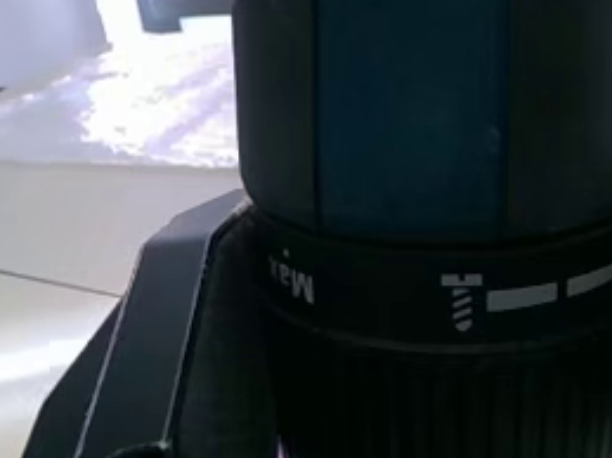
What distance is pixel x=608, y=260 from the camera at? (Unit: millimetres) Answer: 76 millimetres
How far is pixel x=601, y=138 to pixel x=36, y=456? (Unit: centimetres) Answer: 4.8 centimetres
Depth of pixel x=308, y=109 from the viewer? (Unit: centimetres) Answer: 7.3 centimetres
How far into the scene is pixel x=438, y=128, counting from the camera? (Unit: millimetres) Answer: 71 millimetres
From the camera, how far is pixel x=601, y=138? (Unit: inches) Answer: 2.8 inches
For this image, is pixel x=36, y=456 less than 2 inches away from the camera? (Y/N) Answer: N
